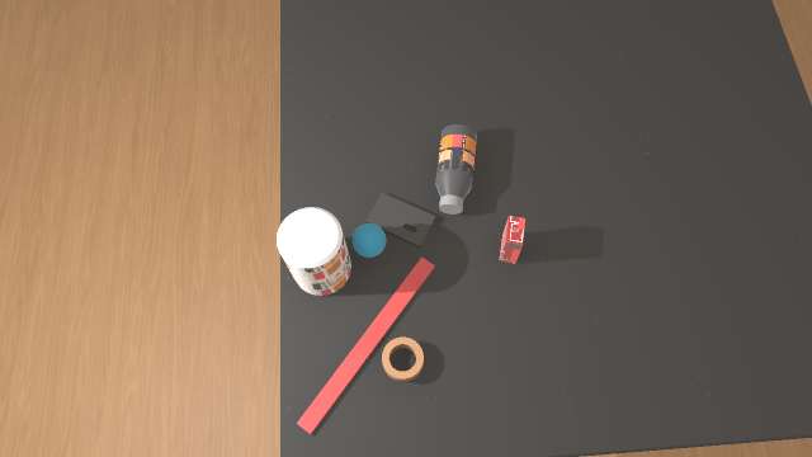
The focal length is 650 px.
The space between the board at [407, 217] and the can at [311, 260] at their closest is 4.4 cm.
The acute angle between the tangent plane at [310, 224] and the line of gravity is 90 deg.
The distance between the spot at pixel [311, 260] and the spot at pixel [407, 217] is 17.4 cm.
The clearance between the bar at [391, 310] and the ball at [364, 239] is 4.4 cm.
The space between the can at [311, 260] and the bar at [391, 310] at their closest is 5.8 cm.
